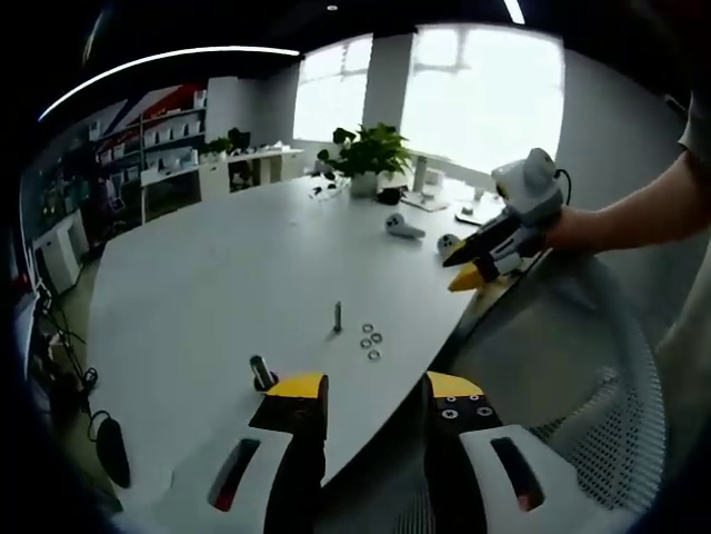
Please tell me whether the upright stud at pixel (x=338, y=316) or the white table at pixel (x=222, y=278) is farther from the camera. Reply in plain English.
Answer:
When the upright stud at pixel (x=338, y=316) and the white table at pixel (x=222, y=278) are compared by camera distance, the farther is the white table.
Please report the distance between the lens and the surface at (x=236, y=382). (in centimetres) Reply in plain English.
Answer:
The camera sees the surface at (x=236, y=382) at a depth of 27 cm.
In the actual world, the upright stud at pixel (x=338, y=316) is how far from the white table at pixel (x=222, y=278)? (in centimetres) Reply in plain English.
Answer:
Between the upright stud at pixel (x=338, y=316) and the white table at pixel (x=222, y=278), the distance is 31 cm.
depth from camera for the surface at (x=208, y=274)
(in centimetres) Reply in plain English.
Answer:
The surface at (x=208, y=274) appears at a camera distance of 47 cm.
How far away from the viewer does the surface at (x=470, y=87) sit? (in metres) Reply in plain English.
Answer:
The surface at (x=470, y=87) appears at a camera distance of 1.81 m.
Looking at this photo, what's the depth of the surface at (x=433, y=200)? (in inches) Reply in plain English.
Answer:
The distance from the camera to the surface at (x=433, y=200) is 46 in.
